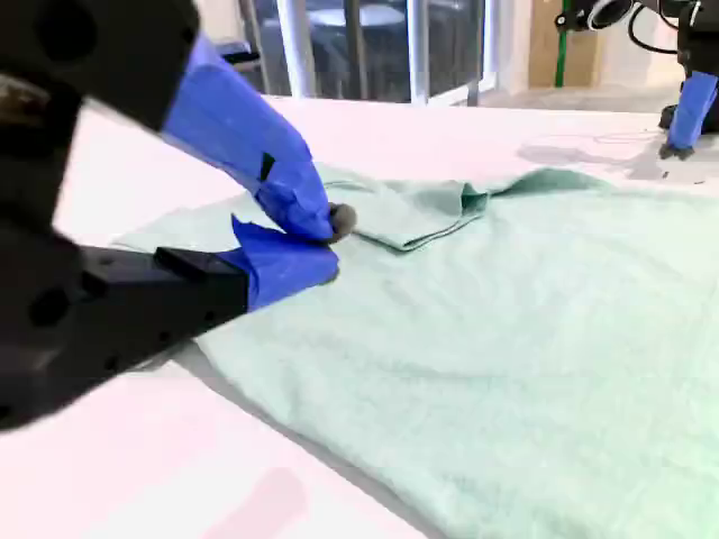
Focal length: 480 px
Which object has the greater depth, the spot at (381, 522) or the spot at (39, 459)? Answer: Farther: the spot at (39, 459)
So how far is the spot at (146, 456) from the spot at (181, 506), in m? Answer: Estimated: 0.025 m.
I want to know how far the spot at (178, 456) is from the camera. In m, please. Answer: Looks like 0.148 m.
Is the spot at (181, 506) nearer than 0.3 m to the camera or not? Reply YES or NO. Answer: YES
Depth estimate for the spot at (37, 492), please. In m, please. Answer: About 0.140 m from the camera.
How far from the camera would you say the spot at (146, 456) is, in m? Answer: 0.148 m.
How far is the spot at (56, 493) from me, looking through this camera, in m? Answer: It's 0.139 m away.
